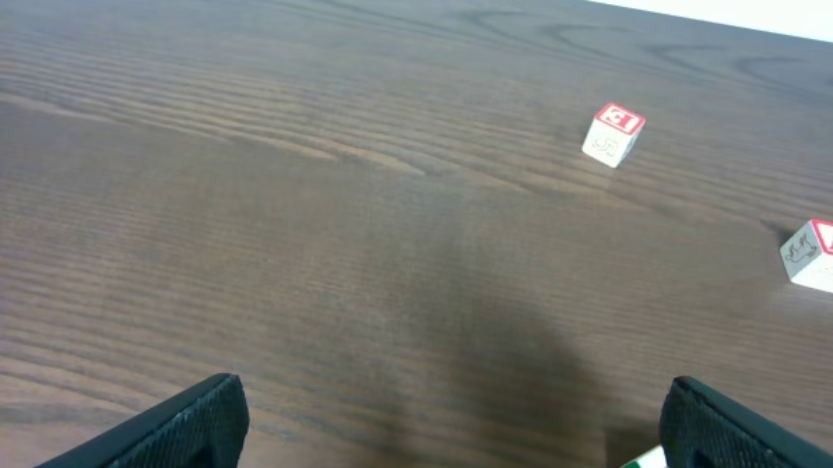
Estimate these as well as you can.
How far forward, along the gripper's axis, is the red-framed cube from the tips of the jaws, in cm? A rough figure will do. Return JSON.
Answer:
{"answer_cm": 25}
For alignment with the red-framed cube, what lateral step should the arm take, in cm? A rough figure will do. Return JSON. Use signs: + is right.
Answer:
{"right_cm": 12}
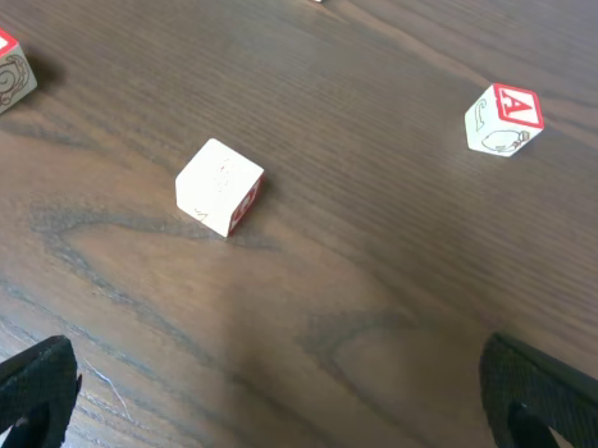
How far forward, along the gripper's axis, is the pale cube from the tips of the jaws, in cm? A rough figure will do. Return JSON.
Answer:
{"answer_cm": 10}
